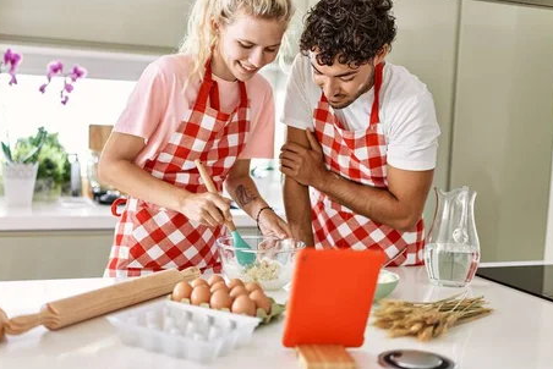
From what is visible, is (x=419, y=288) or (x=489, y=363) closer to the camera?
(x=489, y=363)

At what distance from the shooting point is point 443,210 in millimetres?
1286

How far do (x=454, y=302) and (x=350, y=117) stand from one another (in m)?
0.63

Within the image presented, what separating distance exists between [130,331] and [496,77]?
7.11 ft

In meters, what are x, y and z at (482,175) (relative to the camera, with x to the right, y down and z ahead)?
(0.81, -0.04, 2.71)

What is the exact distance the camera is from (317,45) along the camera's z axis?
4.55 ft

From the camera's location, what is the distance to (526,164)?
275cm

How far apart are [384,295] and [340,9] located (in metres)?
0.58

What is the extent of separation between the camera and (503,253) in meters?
2.74

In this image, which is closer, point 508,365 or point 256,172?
point 508,365

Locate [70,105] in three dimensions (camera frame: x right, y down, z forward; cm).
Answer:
(-87, -33, 288)

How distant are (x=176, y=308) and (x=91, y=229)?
1376 mm

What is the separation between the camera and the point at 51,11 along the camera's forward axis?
2258mm

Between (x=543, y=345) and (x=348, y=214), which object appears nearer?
(x=543, y=345)

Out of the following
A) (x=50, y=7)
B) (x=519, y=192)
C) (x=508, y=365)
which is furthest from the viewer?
(x=519, y=192)

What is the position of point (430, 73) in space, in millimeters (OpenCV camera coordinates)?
(581, -419, 2598)

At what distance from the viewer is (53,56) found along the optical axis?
9.04ft

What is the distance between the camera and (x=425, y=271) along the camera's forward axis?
4.78ft

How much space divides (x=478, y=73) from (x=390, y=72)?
3.84 feet

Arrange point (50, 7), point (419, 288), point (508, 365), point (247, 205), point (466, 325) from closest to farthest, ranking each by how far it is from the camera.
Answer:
point (508, 365), point (466, 325), point (419, 288), point (247, 205), point (50, 7)

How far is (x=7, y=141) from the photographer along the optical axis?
263cm

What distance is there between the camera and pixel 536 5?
158 centimetres

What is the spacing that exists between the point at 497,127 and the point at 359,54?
1.51m
